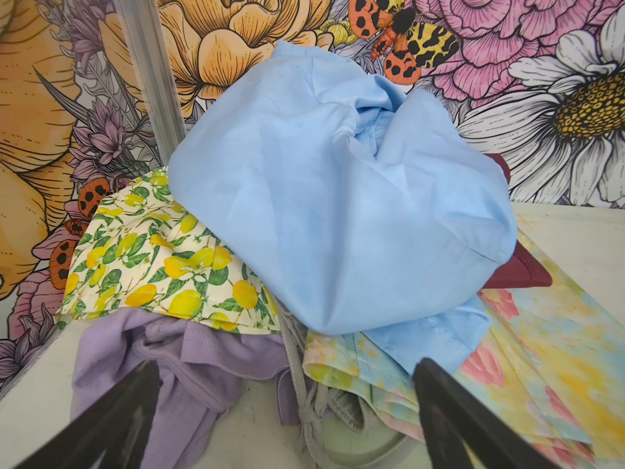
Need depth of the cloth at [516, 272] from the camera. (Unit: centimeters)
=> approximately 25.2 centimeters
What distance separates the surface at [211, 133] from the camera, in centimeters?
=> approximately 25.8 centimeters
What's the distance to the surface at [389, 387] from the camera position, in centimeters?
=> approximately 16.9 centimeters
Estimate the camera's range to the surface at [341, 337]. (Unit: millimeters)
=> approximately 180 millimeters
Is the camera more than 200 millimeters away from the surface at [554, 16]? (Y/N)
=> Y
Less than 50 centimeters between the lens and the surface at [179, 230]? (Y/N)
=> Y
